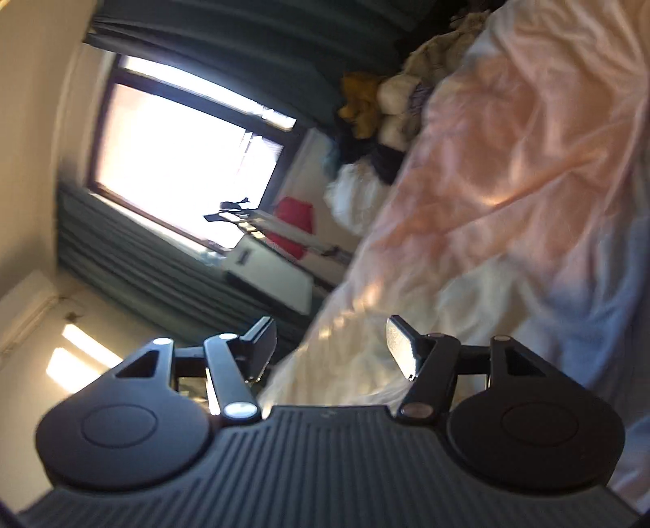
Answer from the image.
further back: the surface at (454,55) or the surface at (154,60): the surface at (154,60)
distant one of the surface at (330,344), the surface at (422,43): the surface at (422,43)
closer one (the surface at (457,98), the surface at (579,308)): the surface at (579,308)
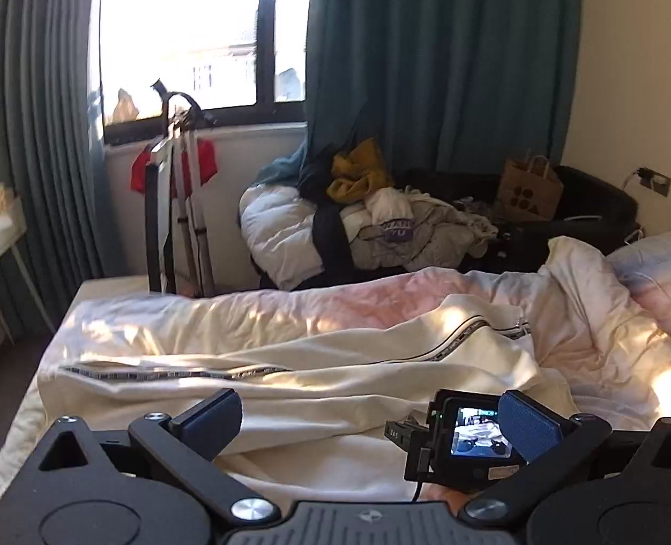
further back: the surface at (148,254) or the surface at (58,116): the surface at (58,116)
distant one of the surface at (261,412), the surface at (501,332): the surface at (501,332)
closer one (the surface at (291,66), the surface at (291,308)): the surface at (291,308)
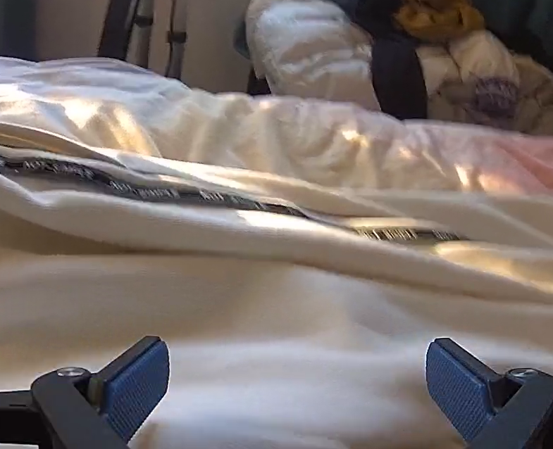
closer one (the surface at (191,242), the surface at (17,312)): the surface at (17,312)
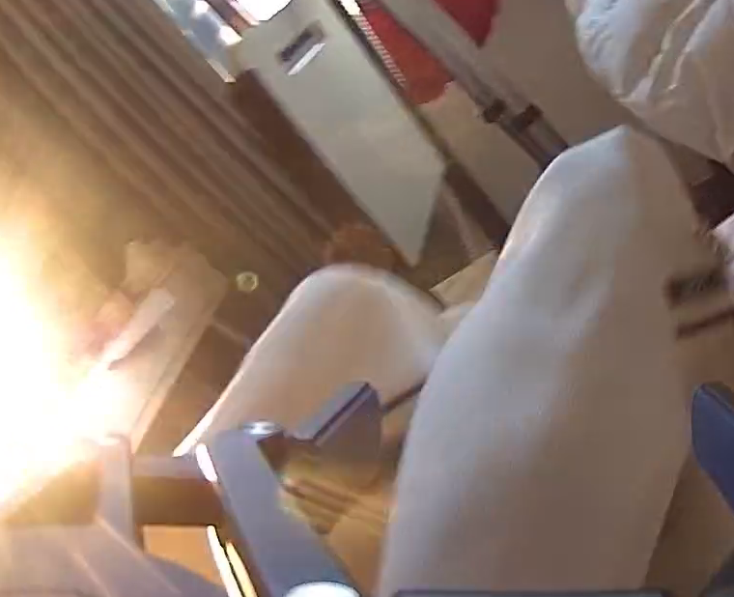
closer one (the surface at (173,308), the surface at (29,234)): the surface at (173,308)
